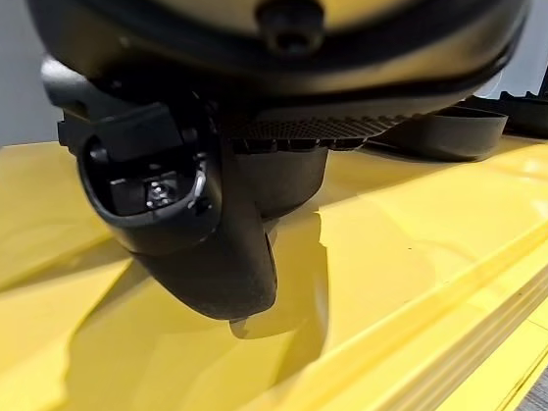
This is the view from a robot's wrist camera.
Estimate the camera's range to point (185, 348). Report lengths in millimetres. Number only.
97

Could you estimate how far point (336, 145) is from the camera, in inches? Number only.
3.5

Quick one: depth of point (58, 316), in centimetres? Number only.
11.1

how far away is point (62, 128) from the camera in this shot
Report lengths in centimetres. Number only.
6.6

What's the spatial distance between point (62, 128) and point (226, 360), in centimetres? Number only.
7.9

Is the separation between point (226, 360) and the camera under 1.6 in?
no

